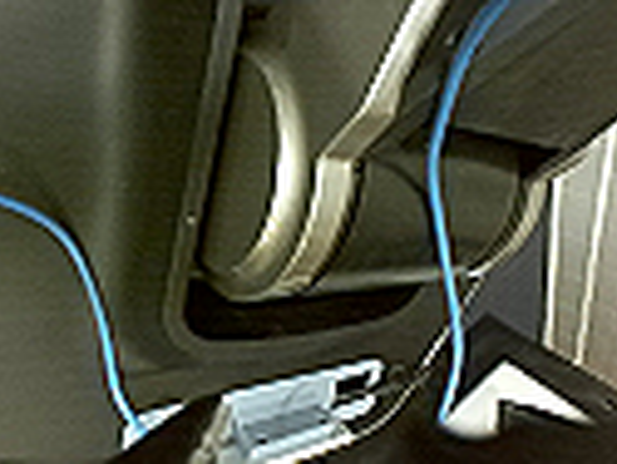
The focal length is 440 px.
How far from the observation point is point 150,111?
196mm

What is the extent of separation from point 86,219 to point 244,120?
90 millimetres

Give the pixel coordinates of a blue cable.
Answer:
[441, 249]

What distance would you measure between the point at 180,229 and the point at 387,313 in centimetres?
18.7

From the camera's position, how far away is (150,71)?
19.2 cm

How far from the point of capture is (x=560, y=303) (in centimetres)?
147.8

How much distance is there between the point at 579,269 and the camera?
1.331 meters

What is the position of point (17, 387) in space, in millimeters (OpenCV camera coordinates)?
(-143, 77, 203)

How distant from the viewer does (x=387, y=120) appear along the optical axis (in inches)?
6.13

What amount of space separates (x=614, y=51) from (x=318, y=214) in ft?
0.385

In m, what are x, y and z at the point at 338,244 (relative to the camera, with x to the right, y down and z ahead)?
(0.012, 0.005, 0.181)

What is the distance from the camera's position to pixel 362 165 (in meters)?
0.173

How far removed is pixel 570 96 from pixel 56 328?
9.77 inches

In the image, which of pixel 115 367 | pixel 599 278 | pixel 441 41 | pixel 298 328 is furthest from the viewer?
pixel 599 278

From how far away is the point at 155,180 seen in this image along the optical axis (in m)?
0.204

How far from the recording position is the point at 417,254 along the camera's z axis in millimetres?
216

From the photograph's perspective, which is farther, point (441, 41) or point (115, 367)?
point (115, 367)

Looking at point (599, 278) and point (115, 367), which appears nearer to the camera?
point (115, 367)
